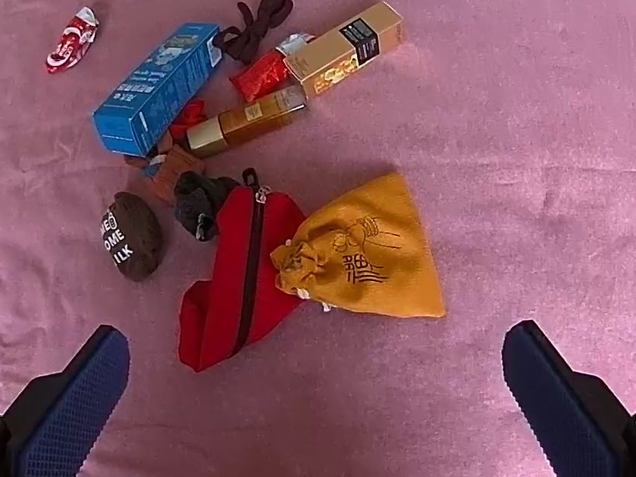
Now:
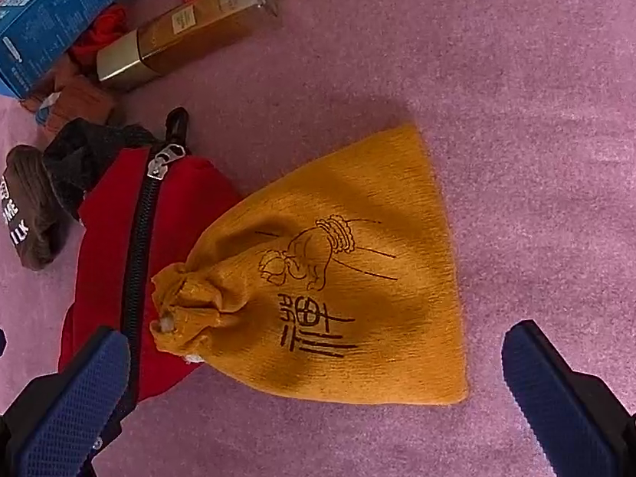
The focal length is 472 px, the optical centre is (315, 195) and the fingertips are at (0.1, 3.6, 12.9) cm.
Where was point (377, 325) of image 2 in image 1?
[395, 267]
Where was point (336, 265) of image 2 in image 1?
[368, 242]
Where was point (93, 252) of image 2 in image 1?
[225, 247]
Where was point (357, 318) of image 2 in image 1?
[384, 265]
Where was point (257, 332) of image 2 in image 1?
[335, 274]
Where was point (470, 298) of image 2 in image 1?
[438, 261]
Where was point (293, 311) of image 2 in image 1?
[352, 262]
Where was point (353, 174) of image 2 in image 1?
[371, 197]
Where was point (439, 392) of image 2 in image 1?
[430, 308]
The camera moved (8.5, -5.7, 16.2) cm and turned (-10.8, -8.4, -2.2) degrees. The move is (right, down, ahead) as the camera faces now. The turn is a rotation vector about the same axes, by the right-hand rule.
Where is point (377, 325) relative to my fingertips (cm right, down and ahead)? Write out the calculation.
In image 1: (395, 267)
Lens distortion: small
Without the rotation = (395, 267) rotated by (10.8, 8.4, 2.2) degrees = (466, 183)
Disparity in y = 183 - 325 = -142 px
Pixels from centre = 183 - 195 = -12 px
Depth = (focal length * move down - pixels from centre * move ahead) / disparity = (472 * (-5.7) - (-12) * 16.2) / (-142) = (-2690.4 - (-194.4)) / (-142) = -2496 / (-142) = 17.6 cm
Right of the camera ~ 2.4 cm
Down from the camera ~ 5.0 cm
From the fingertips = (right, down, depth) - fingertips = (2.4, 5.0, 17.6) - (0.1, 3.6, 12.9) = (2.3, 1.4, 4.7) cm
If I closed now, would that point be between the fingertips? no
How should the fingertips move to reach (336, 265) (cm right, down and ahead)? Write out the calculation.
In image 1: (368, 242)
Lens distortion: small
Without the rotation = (368, 242) rotated by (10.8, 8.4, 2.2) degrees = (440, 156)
Disparity in y = 156 - 265 = -109 px
Pixels from centre = 156 - 195 = -39 px
Depth = (focal length * move down - pixels from centre * move ahead) / disparity = (472 * (-5.7) - (-39) * 16.2) / (-109) = (-2690.4 - (-631.8)) / (-109) = -2058.6 / (-109) = 18.9 cm
Right of the camera = (x - centre x) * depth / focal length = (336 - 315) * 18.9 / 472 = 0.8 cm
Down from the camera = (y - centre y) * depth / focal length = (265 - 195) * 18.9 / 472 = 2.8 cm
From the fingertips = (right, down, depth) - fingertips = (0.8, 2.8, 18.9) - (0.1, 3.6, 12.9) = (0.7, -0.8, 6.0) cm
If I closed now, would that point be between the fingertips? no
